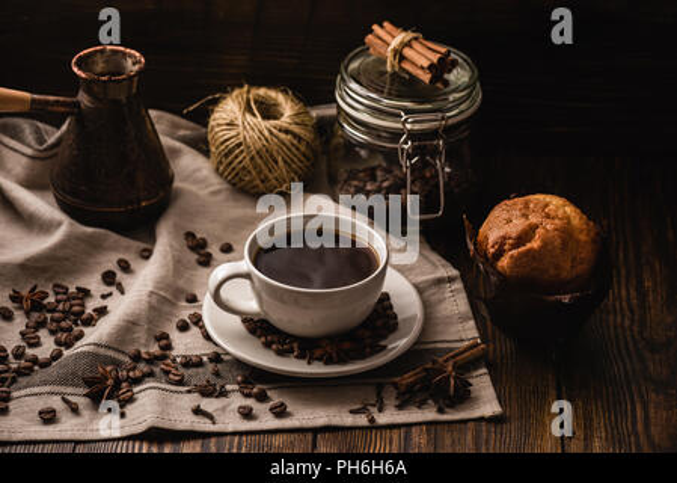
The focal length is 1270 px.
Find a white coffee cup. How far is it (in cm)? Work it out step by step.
Location: (299, 299)
Opposite edges: (210, 293), (385, 276)
Apparent span = √((385 − 210)² + (293 − 276)²) = 176 px
True span ≈ 11.5 cm
Distance from the camera = focal length × true span / apparent span = 1270 × 11.5 / 176 = 83.0 cm
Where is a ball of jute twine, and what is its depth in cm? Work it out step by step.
Location: (261, 139)
Opposite edges: (213, 112), (311, 166)
Apparent span = √((311 − 213)² + (166 − 112)²) = 112 px
True span ≈ 8.9 cm
Distance from the camera = focal length × true span / apparent span = 1270 × 8.9 / 112 = 100.9 cm
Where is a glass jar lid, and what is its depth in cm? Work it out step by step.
Location: (404, 94)
Opposite edges: (336, 91), (481, 97)
Apparent span = √((481 − 336)² + (97 − 91)²) = 145 px
True span ≈ 10.9 cm
Distance from the camera = focal length × true span / apparent span = 1270 × 10.9 / 145 = 95.5 cm
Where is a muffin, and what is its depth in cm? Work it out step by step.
Location: (540, 243)
Opposite edges: (481, 227), (596, 260)
Apparent span = √((596 − 481)² + (260 − 227)²) = 120 px
True span ≈ 7.9 cm
Distance from the camera = focal length × true span / apparent span = 1270 × 7.9 / 120 = 83.6 cm
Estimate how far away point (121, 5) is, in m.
1.041
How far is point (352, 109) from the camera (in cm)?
96.6
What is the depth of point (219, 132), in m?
1.013
